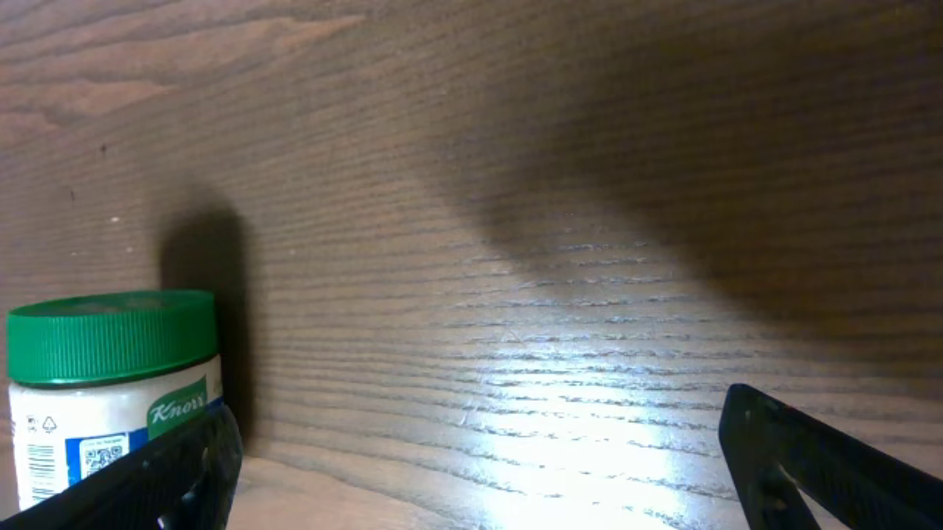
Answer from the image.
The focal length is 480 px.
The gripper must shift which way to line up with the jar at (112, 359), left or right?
left
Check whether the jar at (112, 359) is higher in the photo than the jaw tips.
yes
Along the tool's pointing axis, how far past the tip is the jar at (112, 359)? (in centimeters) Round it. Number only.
6
